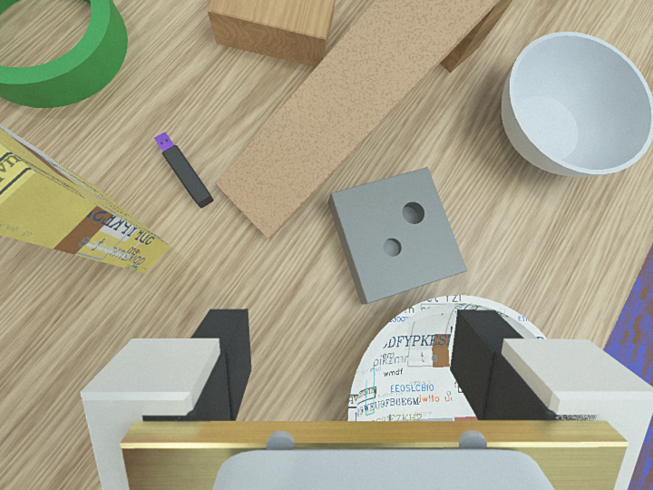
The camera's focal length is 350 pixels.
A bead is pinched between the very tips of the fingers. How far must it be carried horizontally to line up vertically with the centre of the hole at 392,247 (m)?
0.06 m
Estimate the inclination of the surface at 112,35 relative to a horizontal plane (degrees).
90 degrees
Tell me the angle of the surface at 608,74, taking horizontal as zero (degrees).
69 degrees
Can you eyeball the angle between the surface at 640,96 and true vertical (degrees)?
11 degrees
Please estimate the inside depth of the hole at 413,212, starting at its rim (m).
0.01 m
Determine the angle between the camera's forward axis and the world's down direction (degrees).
12 degrees
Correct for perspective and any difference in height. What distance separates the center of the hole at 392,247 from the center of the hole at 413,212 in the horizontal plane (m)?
0.03 m
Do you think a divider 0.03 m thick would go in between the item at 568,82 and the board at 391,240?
yes
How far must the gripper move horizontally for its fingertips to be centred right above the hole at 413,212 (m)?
0.09 m
